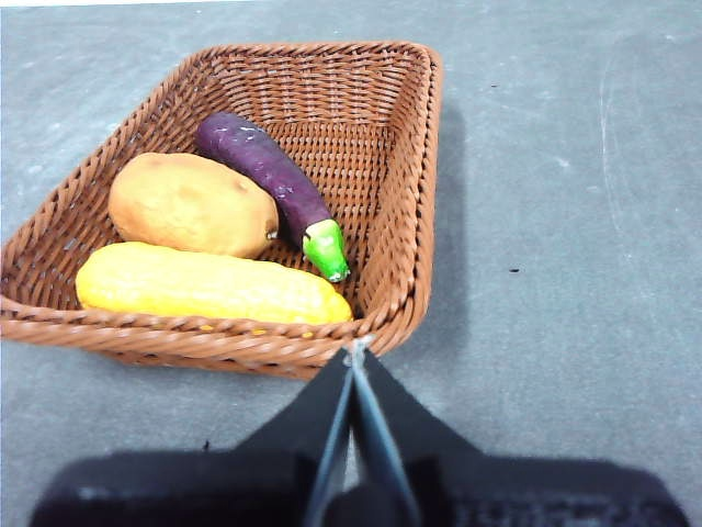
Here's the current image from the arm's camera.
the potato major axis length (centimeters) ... 9
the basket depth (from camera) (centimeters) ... 22
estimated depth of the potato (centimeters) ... 24
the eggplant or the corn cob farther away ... eggplant
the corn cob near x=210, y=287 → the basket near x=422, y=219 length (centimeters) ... 10
